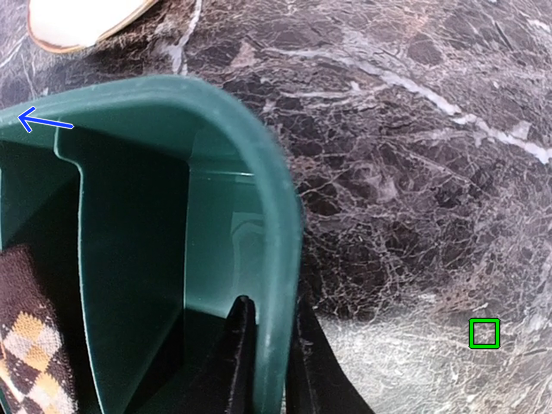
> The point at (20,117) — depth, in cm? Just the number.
8
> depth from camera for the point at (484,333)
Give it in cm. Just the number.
11
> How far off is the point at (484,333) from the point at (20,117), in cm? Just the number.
22
